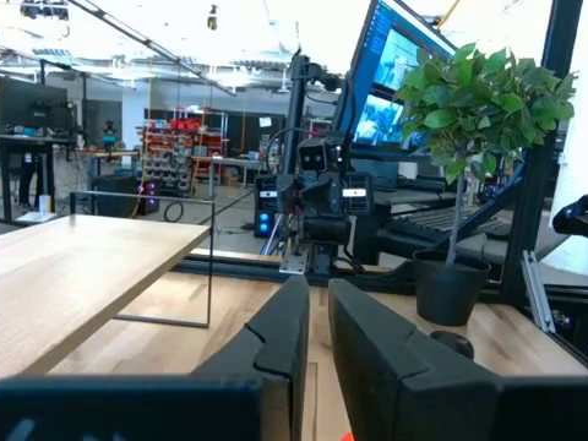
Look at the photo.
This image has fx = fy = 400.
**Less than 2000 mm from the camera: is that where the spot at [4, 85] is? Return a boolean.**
False

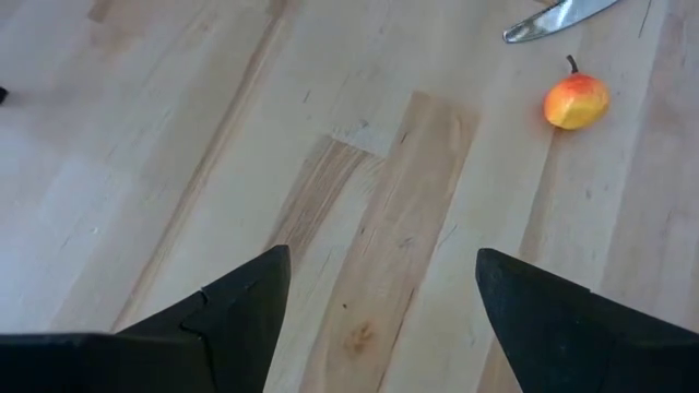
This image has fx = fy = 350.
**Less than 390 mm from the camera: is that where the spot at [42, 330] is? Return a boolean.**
True

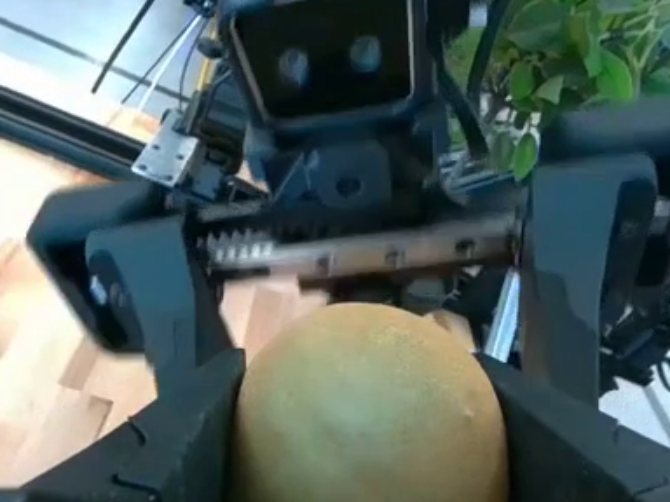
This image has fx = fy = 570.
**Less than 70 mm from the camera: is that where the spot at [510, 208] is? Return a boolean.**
False

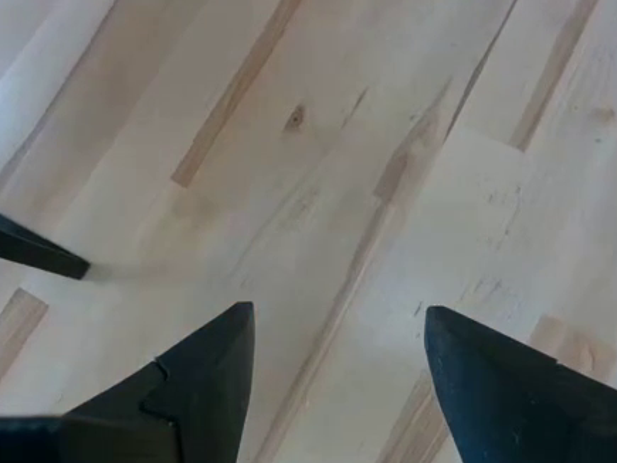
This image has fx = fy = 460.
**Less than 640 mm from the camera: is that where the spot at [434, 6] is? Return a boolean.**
True

